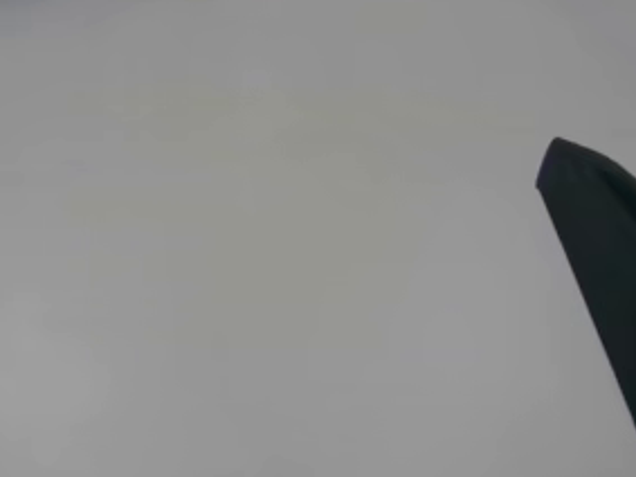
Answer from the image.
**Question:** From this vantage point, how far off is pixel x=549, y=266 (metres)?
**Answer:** 0.300 meters

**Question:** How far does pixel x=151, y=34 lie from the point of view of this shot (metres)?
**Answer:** 0.408 meters

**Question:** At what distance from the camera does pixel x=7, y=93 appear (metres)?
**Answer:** 0.363 meters

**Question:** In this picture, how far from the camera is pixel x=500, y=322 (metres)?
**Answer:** 0.280 meters

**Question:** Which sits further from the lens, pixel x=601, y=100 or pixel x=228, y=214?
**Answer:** pixel x=601, y=100

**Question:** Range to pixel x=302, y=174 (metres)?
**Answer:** 0.330 meters

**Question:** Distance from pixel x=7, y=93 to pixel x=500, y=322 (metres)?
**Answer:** 0.267 meters

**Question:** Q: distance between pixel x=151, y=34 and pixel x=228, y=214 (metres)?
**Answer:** 0.157 meters

